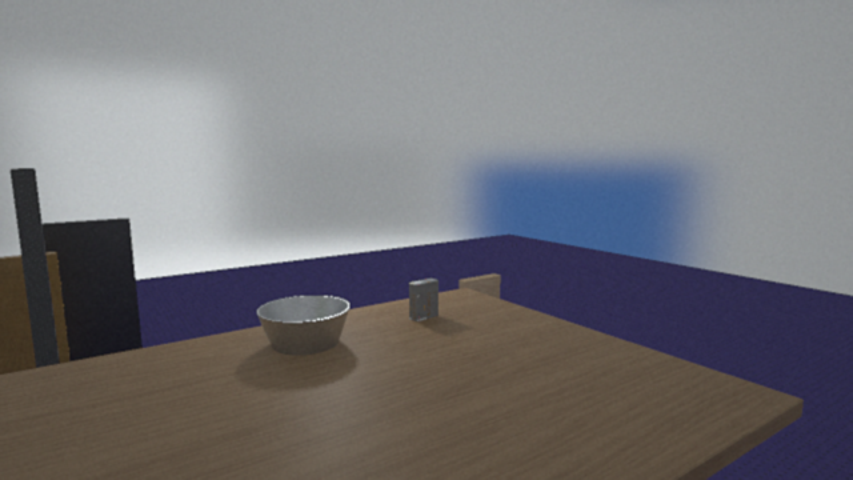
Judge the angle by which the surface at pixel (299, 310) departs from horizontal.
About 72°
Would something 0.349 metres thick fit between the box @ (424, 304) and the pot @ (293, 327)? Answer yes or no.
No
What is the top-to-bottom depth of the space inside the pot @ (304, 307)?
About 0.066 metres
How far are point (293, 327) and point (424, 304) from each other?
About 0.324 metres
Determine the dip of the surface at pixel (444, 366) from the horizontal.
About 0°
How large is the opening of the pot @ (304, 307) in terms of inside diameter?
About 0.169 metres
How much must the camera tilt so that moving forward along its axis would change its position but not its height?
About 9°
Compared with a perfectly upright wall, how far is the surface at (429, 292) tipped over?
About 0°
